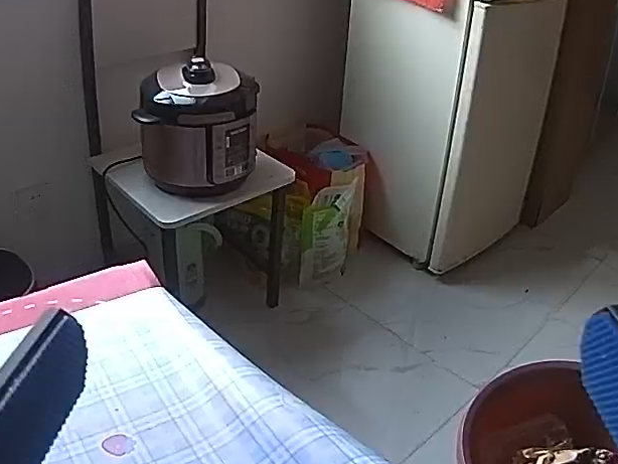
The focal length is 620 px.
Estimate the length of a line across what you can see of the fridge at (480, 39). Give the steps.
Real size ≈ 64.1 cm
Endpoints: (351, 13), (557, 55)
Size in pixels = √((557 − 351)² + (55 − 13)²) = 210 px
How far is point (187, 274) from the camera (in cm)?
159.9
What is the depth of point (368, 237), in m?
2.047
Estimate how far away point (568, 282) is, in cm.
189.9
